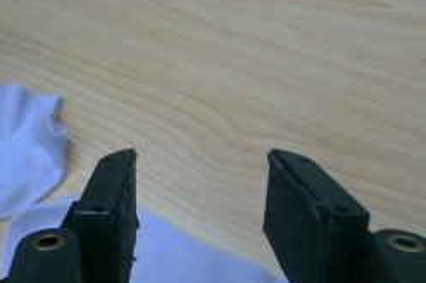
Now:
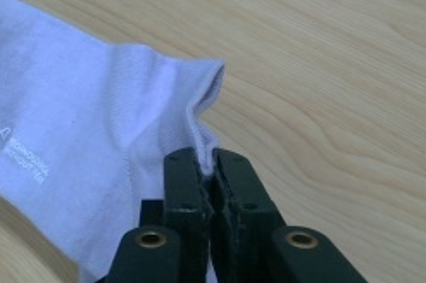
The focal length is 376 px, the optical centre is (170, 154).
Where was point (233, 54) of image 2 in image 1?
[151, 66]
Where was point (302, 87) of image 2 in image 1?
[211, 86]
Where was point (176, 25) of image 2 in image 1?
[102, 49]
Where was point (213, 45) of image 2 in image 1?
[133, 62]
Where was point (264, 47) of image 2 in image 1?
[178, 57]
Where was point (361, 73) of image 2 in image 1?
[263, 68]
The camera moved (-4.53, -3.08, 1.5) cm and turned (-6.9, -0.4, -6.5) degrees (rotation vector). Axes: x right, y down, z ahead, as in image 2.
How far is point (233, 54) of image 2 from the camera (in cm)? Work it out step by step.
In image 1: (151, 66)
Lens distortion: small
With the camera's turn undone = (151, 66) rotated by (6.9, 0.4, 6.5) degrees = (166, 15)
Shift in x = 166 - 233 = -67 px
Pixels from centre = 166 - 170 = -4 px
Depth = (focal length × move right - pixels from centre × move ahead) / shift = (376 × (-4.53) - (-4) × 1.5) / (-67) = (-1703.28 - (-6)) / (-67) = -1697.28 / (-67) = 25.3 cm
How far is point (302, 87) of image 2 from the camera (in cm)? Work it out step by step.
In image 1: (211, 86)
Lens distortion: small
With the camera's turn undone = (211, 86) rotated by (6.9, 0.4, 6.5) degrees = (225, 43)
Shift in x = 225 - 302 = -77 px
Pixels from centre = 225 - 170 = 55 px
Depth = (focal length × move right - pixels from centre × move ahead) / shift = (376 × (-4.53) - 55 × 1.5) / (-77) = (-1703.28 - 82.5) / (-77) = -1785.78 / (-77) = 23.2 cm
